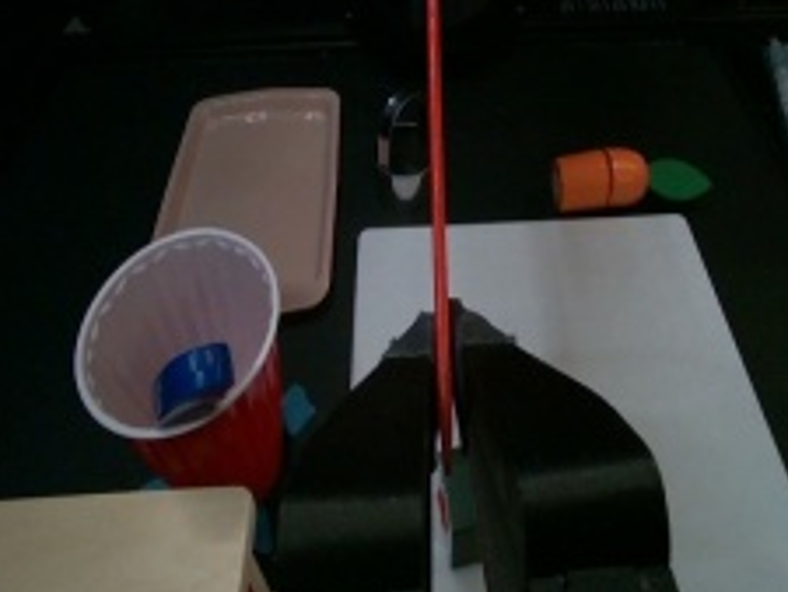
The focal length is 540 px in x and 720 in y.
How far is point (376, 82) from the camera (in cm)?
55.2
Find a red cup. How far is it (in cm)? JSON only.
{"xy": [190, 288], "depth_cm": 31.8}
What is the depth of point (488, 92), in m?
0.539
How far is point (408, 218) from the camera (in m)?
0.450
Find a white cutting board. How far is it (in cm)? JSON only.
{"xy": [628, 310], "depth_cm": 39.6}
